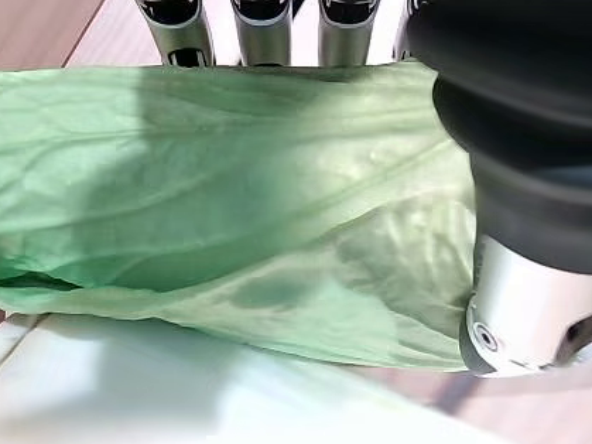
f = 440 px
* **viewer distance to pixel column 424, row 4:** 2 inches
* **real distance pixel column 424, row 4 to pixel column 182, row 44:** 3 inches
* **closest to lens, pixel column 513, row 64 or pixel column 129, row 115:** Pixel column 513, row 64
* **distance camera to pixel column 34, row 226:** 5 inches
* **pixel column 423, row 140 / pixel column 513, row 64 distance:** 3 inches
* **pixel column 182, row 44 z-depth:** 5 inches
* **which farther pixel column 423, row 140 vs pixel column 488, row 252:** Pixel column 423, row 140
